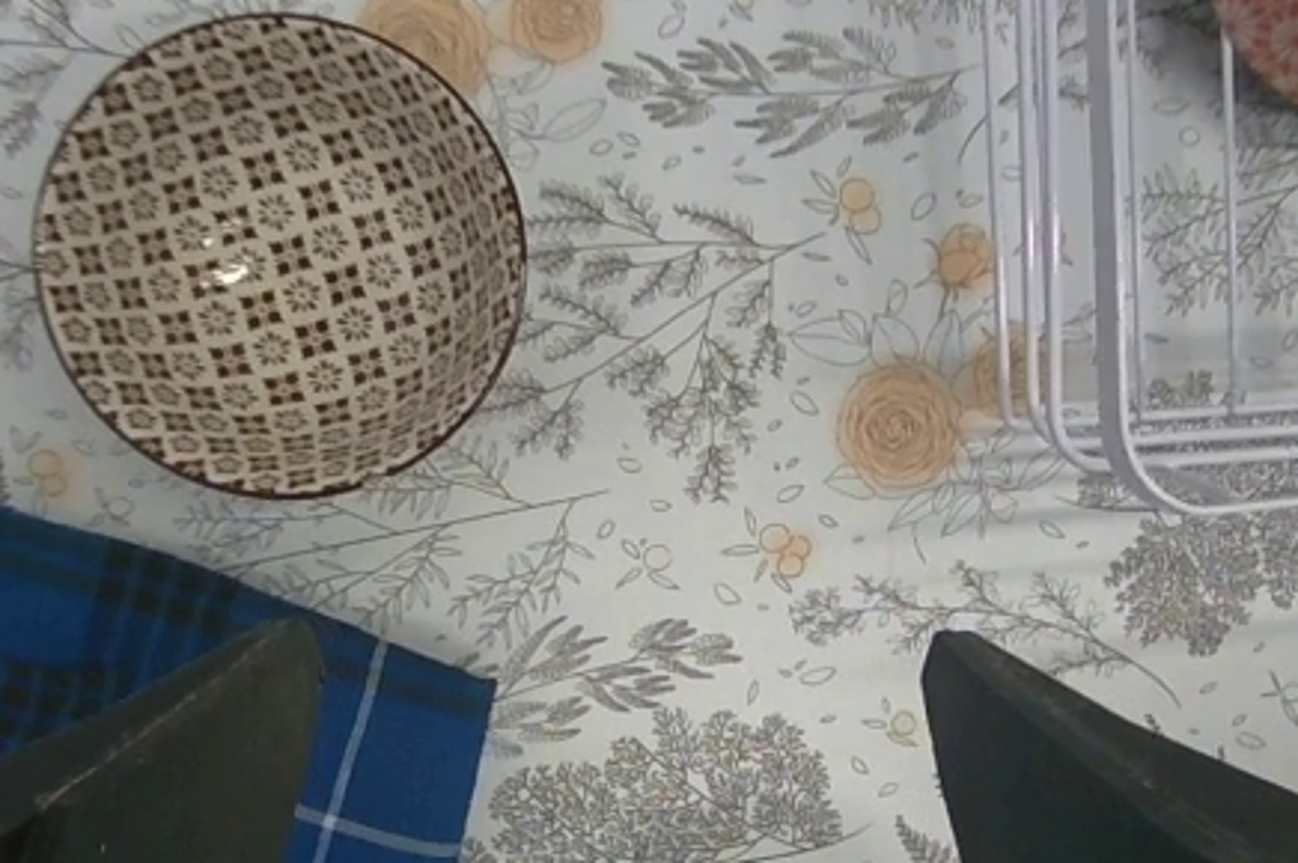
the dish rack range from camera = 36cm.
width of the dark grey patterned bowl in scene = 12cm.
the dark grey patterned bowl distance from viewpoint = 33cm.
